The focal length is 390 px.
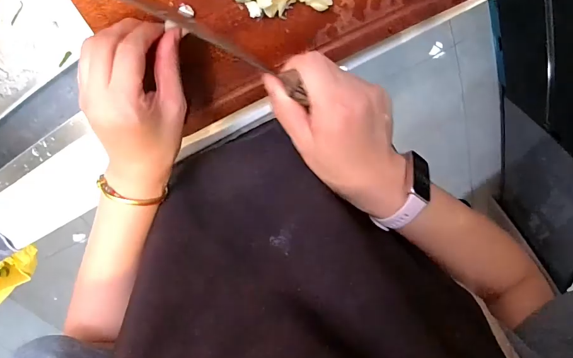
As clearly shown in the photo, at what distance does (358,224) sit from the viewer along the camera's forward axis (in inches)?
11.95

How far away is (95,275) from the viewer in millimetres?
302

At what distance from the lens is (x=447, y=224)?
30.4 centimetres

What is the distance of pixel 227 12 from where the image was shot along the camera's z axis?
28.7cm

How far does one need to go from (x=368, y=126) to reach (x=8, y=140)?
1.763 feet

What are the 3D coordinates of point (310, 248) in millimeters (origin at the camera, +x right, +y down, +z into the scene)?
(18, 50, 282)

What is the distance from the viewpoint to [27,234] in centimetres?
41.1

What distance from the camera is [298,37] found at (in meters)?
0.317

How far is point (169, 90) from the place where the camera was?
0.261 metres

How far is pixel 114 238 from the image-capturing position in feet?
0.964

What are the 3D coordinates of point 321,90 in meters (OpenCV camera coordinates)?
(0.023, -0.057, 0.249)

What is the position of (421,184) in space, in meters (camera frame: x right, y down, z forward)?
(0.106, 0.005, 0.291)

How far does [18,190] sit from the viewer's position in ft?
1.310
